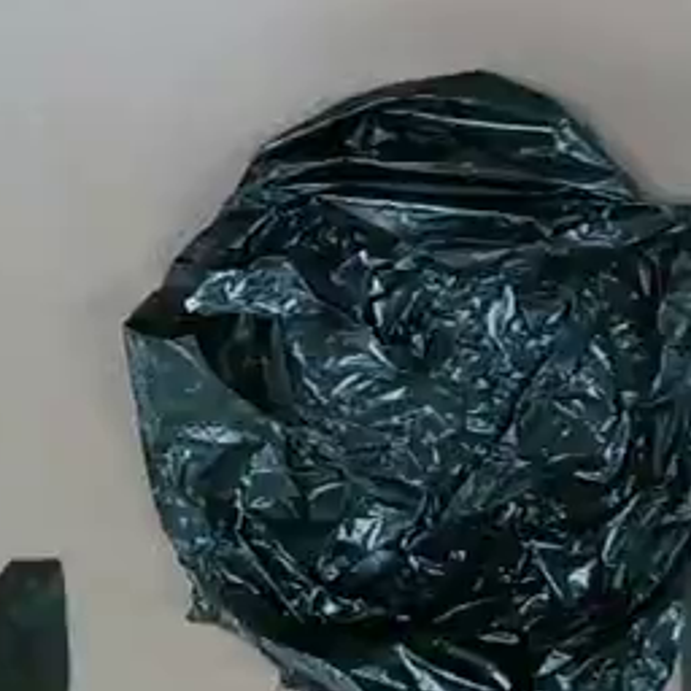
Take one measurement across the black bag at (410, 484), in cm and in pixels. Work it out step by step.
Actual size ≈ 32.7 cm
Endpoints: (279, 665), (632, 181)
Apparent size = √((632 − 279)² + (665 − 181)²) = 599 px
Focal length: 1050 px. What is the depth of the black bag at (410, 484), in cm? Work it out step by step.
Depth = focal length × actual size ÷ apparent size = 1050 × 32.7 ÷ 599 = 57.3 cm
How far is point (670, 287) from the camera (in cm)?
56.4
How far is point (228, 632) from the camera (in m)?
0.592
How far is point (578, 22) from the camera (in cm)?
55.8
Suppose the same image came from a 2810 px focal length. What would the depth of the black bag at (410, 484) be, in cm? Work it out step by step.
Depth = focal length × actual size ÷ apparent size = 2810 × 32.7 ÷ 599 = 153.4 cm
